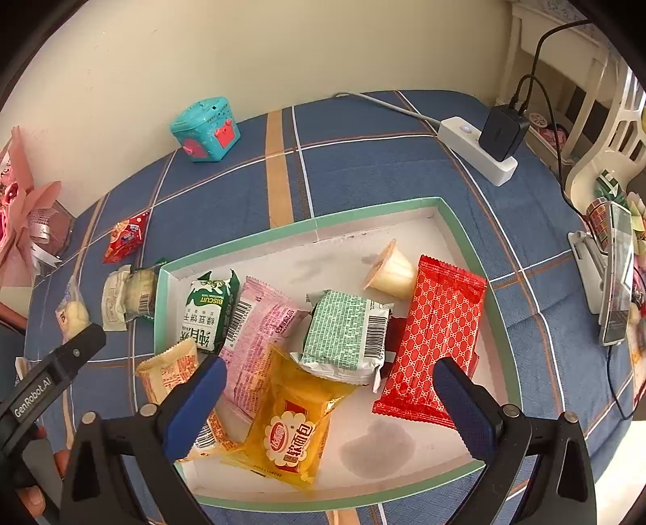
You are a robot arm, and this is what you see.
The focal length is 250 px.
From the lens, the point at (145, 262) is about 26.0cm away.
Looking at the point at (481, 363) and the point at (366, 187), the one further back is the point at (366, 187).
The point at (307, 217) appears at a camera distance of 25.0cm.
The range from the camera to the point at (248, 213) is 26.0cm.
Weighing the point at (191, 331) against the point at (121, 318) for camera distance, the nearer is the point at (191, 331).
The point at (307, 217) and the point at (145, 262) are 22.1cm apart.
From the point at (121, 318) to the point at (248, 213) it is 20.8cm.
